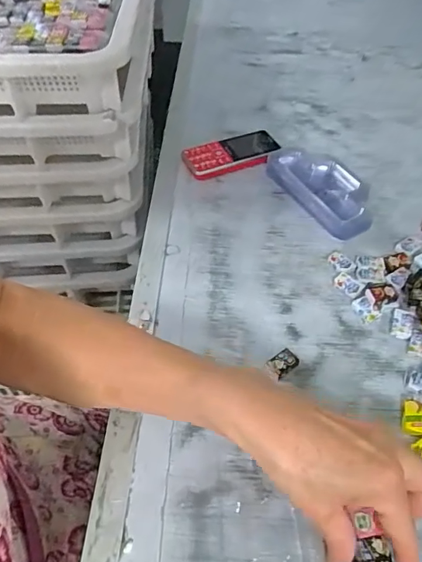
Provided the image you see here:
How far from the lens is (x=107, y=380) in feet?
0.947

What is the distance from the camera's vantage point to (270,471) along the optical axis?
26.1 cm

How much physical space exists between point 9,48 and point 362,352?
445mm

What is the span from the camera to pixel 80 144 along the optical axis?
50.2 cm

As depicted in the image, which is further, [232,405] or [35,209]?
[35,209]

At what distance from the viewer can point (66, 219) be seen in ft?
1.864

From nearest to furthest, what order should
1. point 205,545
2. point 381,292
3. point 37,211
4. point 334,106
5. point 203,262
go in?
point 205,545 → point 381,292 → point 203,262 → point 37,211 → point 334,106

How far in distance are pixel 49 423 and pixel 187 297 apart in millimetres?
183

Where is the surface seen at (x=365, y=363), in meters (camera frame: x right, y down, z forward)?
(0.133, 0.071, 0.391)

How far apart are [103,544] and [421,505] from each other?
20.9cm

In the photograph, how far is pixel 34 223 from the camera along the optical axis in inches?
22.93

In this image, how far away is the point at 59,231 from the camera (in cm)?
60.9

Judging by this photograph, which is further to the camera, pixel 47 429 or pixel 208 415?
pixel 47 429

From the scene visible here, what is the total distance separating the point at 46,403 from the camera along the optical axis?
46.4 cm

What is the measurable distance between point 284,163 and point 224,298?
0.204 m

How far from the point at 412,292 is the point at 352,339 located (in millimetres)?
77

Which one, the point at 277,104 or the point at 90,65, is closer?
the point at 90,65

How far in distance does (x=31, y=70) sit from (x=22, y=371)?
0.286 meters

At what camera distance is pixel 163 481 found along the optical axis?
1.079 feet

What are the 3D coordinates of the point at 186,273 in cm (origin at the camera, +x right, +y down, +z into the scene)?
(-2.5, -0.8, 45.9)

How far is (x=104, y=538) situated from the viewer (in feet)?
0.995

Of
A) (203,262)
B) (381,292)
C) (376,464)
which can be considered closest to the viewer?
(376,464)

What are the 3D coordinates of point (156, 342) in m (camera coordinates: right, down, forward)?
(-0.037, 0.042, 0.306)
